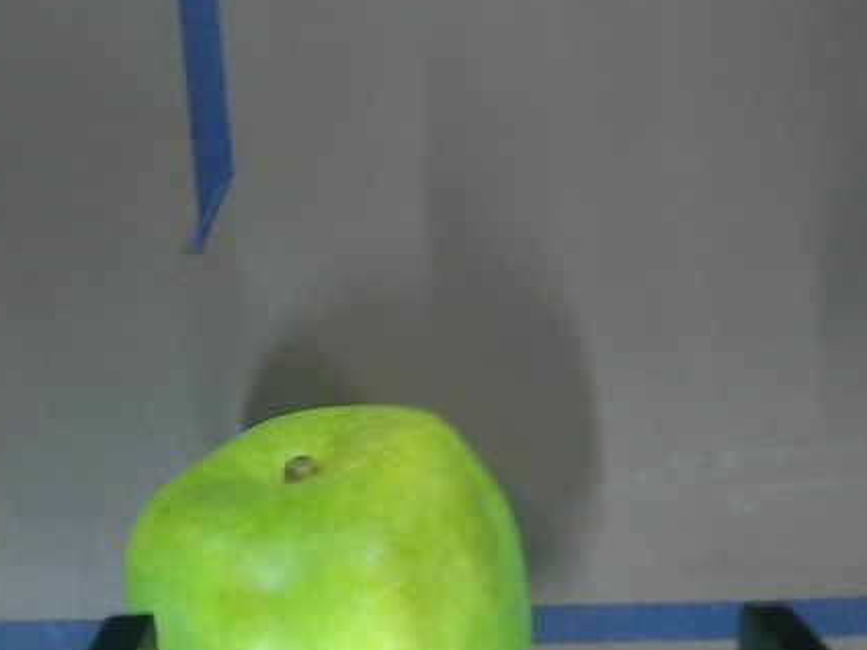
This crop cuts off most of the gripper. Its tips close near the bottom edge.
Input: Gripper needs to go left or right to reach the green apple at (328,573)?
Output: left
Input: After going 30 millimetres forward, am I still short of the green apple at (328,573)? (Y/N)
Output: N
